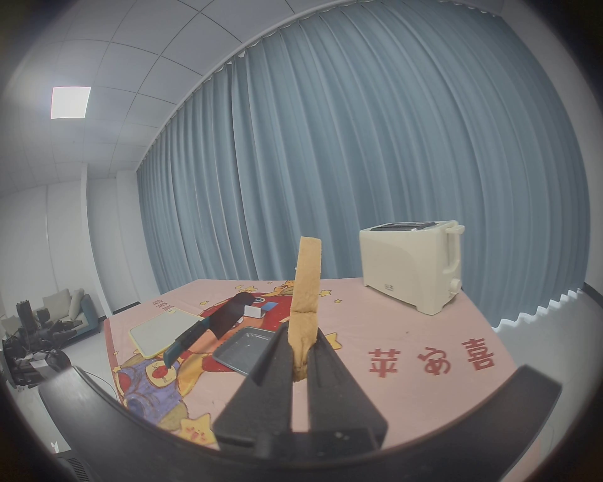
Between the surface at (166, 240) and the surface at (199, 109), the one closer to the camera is the surface at (199, 109).
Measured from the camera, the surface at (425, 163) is 0.72 meters away.
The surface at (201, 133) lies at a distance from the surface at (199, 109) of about 0.37 meters.
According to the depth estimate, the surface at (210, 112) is 1.27 meters from the camera.
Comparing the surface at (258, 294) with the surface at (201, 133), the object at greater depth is the surface at (201, 133).
